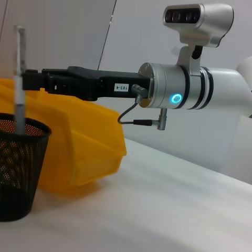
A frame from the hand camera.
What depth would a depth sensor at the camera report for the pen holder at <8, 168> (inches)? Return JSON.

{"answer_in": 13.6}

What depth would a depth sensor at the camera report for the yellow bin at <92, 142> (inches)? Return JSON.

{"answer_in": 21.5}

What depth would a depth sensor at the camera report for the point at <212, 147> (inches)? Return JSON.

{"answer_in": 32.7}

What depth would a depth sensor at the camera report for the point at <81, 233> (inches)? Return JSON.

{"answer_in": 14.9}

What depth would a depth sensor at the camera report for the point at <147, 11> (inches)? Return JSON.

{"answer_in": 32.4}

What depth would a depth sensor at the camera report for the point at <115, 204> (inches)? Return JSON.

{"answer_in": 18.9}

